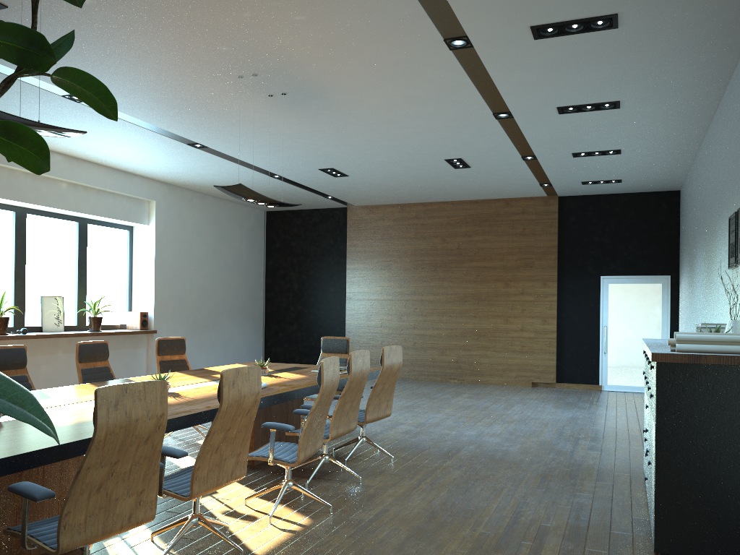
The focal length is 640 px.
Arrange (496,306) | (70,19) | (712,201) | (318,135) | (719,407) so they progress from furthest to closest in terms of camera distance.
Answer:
(496,306), (318,135), (712,201), (70,19), (719,407)

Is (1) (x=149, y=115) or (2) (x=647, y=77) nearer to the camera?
(2) (x=647, y=77)

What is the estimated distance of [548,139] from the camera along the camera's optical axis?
8.34m

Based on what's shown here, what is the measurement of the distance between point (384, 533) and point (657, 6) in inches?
166

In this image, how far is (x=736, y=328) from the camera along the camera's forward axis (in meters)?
4.52

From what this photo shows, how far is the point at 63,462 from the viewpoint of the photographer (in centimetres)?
392

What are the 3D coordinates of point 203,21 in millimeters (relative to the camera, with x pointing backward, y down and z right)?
(-5021, -2242, -1307)

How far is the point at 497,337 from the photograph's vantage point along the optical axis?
41.7ft

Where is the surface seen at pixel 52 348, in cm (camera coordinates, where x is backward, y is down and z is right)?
(-952, 62, -472)

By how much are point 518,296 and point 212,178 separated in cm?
618

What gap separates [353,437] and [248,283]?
24.9ft

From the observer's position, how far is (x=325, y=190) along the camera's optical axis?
12116 millimetres

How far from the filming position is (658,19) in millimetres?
4879

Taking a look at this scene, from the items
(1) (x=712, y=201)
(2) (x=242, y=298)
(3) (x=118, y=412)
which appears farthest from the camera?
(2) (x=242, y=298)

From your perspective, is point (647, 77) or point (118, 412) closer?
point (118, 412)

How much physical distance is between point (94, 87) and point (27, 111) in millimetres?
6705

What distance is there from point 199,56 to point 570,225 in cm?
855

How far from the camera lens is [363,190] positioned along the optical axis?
39.6 feet

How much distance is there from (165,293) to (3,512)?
841 cm

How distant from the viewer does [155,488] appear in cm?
320

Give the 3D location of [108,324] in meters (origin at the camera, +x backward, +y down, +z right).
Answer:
(-11.02, 0.31, -4.51)

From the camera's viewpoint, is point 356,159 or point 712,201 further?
point 356,159

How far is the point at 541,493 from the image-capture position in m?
5.19
